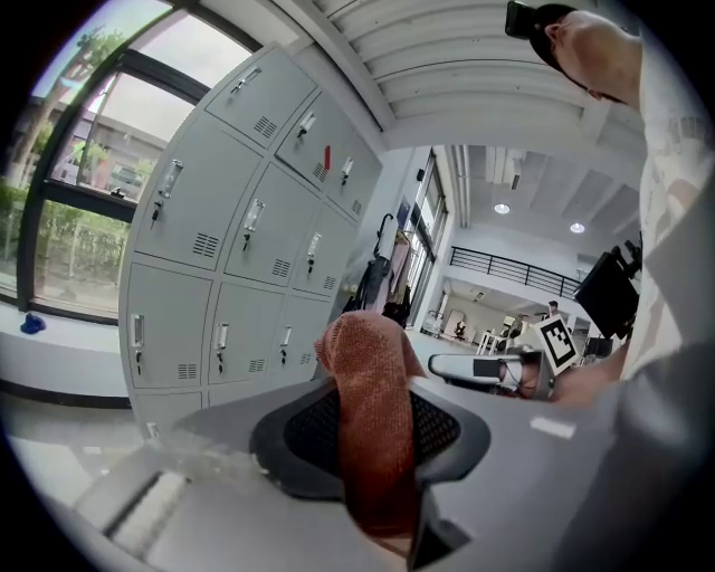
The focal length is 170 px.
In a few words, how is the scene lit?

Bright daylight plus ceiling lights

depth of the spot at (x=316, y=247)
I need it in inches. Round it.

31 inches.

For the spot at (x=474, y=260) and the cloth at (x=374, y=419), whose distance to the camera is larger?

The spot at (x=474, y=260).

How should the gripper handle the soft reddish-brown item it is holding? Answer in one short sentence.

Keep a steady grip on the fabric and keep its loose end from snagging.

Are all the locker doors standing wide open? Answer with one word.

No

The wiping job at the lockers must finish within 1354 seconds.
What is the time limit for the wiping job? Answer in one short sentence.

The wiping job must finish within 1354 seconds.

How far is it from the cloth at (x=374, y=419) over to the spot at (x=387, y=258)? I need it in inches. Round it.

61 inches.

